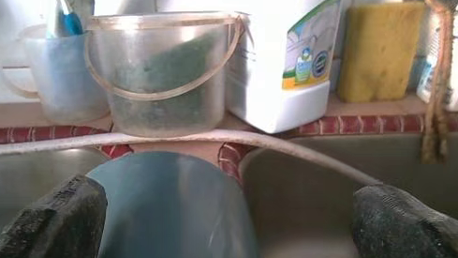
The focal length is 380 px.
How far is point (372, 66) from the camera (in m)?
0.367
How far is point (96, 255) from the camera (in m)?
0.093
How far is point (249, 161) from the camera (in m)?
0.326
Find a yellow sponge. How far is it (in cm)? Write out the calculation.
Pixel: (383, 31)
Opposite edges: (374, 99), (387, 3)
Span in the image = √((387 - 374)² + (99 - 3)²) = 97 px
True span ≈ 8.9 cm
Distance = focal length · true span / span in the image = 380 · 8.9 / 97 = 34.9 cm
